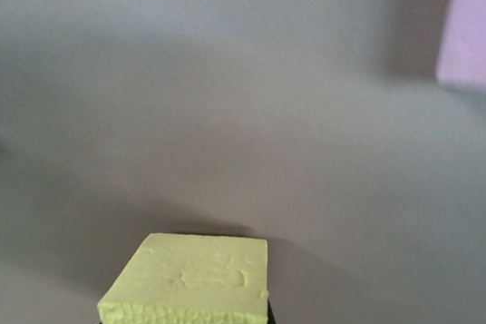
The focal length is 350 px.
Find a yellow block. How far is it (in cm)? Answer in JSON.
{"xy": [182, 310], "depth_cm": 11.7}
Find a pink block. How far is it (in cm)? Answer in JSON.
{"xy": [471, 62], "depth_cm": 14.0}
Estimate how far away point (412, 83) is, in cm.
14.6
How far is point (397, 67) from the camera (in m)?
0.14
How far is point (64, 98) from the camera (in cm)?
17.2
